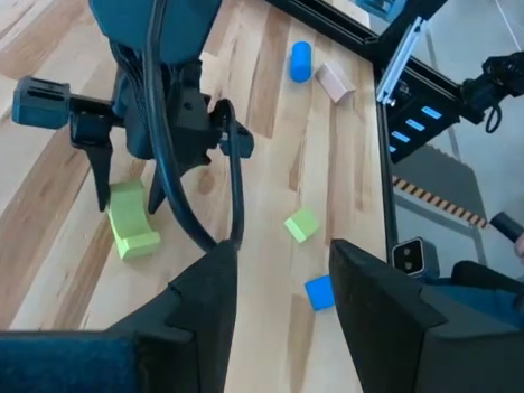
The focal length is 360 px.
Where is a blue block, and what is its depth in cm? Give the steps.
Location: (318, 287)
Opposite edges: (316, 279), (325, 308)
Size in pixels = √((325 − 316)² + (308 − 279)²) = 30 px
Actual size ≈ 3.0 cm
Depth = focal length × actual size / size in pixels = 360 × 3.0 / 30 = 36.0 cm
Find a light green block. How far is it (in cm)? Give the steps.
Location: (137, 240)
Opposite edges: (122, 184), (141, 254)
Size in pixels = √((141 − 122)² + (254 − 184)²) = 73 px
Actual size ≈ 6.4 cm
Depth = focal length × actual size / size in pixels = 360 × 6.4 / 73 = 31.6 cm
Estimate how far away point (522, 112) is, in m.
3.54
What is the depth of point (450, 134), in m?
2.62
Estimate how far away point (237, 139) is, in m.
0.25
